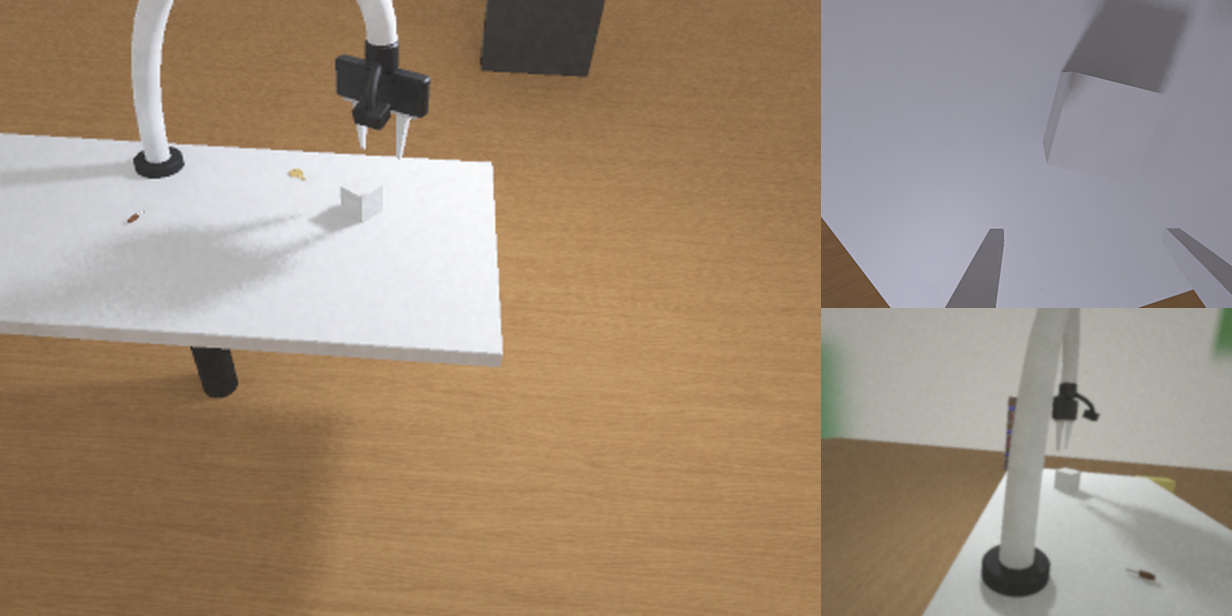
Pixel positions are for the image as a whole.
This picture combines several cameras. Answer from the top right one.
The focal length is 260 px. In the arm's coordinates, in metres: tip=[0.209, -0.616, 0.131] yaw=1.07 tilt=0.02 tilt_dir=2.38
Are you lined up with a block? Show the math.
Block: pixel (1100, 126)
Going straight down, the gripper lands at: (1056, 157)
Gap right in the picture ≈ 0.018 m
Gap up in the picture ≈ 0.035 m
Picture right, in the arm's axes = (cos(yaw), sin(yaw)) = (cos(1.07), sin(1.07)) = (0.480, 0.877)
Picture up, in the arm's axes = (-sin(yaw), cos(yaw)) = (-0.877, 0.480)
Move = gap right × picture right + gap up × picture up = 0.018 × (0.480, 0.877) + 0.035 × (-0.877, 0.480) = (-0.022, 0.033) m
Target = tip + move = (0.209, -0.616) + (-0.022, 0.033) = (0.187, -0.583) m
Length of the move = √((-0.022)² + 0.033²) = 0.040 m
Lined up (within 0.02 m)? 0.040 ≥ 0.02, so no
